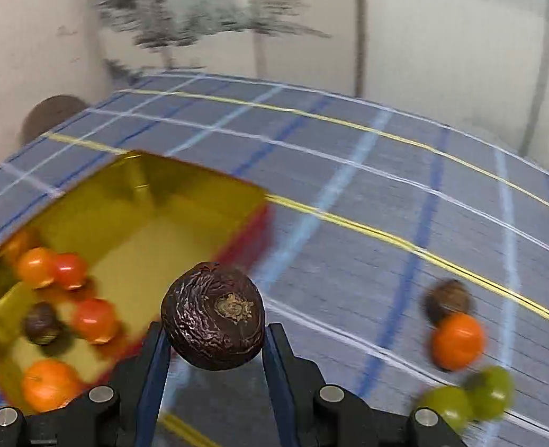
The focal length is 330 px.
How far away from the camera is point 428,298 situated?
0.767ft

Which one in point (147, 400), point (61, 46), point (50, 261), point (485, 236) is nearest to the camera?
point (147, 400)

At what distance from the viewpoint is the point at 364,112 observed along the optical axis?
500 millimetres

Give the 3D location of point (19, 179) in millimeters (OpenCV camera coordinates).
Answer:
(-381, -77, 380)

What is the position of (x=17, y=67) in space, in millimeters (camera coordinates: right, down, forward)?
(-1233, -841, 1117)

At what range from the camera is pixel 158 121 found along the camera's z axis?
48.3cm

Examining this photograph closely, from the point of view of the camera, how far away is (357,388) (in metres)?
0.183

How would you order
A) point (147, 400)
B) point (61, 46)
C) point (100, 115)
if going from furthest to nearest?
point (61, 46) > point (100, 115) > point (147, 400)

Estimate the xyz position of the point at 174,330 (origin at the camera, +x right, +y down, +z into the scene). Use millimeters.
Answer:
(-33, 36, 102)

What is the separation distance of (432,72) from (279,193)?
66.4 centimetres

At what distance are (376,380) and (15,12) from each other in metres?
1.910

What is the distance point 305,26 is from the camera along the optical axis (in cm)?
88.1

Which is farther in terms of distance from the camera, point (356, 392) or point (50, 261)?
point (50, 261)

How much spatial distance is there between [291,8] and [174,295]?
1.055 metres

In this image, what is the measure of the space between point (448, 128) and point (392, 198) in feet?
0.875

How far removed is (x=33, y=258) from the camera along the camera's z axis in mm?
218

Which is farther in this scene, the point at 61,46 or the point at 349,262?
the point at 61,46

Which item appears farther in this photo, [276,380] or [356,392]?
[356,392]

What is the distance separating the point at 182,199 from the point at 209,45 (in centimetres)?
114.2

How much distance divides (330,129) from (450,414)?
38.8 cm

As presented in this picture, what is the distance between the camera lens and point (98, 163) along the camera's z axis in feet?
1.286

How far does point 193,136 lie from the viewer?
43.5 centimetres

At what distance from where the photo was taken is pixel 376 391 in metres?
0.181
